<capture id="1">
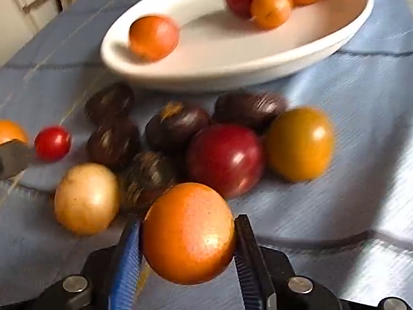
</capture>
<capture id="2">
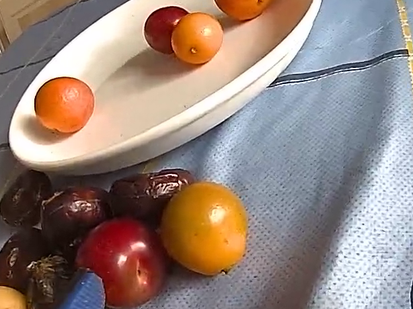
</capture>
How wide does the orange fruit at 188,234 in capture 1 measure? Approximately 1.2 inches.
